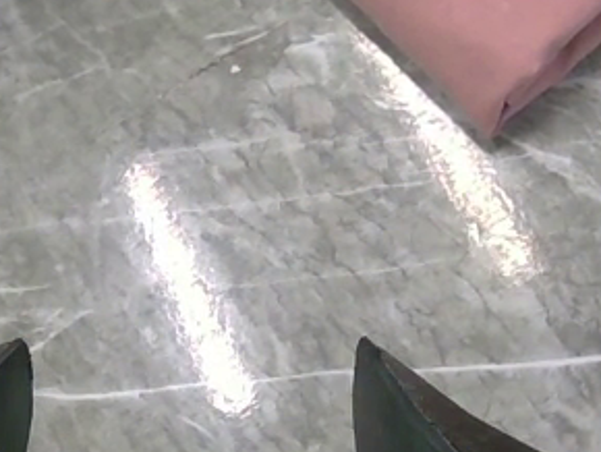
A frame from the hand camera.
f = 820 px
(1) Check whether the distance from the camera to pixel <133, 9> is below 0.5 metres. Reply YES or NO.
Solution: YES
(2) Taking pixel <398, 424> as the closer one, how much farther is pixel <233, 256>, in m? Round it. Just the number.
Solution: 0.24
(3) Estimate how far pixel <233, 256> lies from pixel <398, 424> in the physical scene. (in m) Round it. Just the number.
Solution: 0.24
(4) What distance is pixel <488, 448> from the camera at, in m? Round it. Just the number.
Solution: 0.10
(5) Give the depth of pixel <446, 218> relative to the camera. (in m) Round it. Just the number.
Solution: 0.33
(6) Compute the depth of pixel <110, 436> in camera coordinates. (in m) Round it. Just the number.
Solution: 0.34
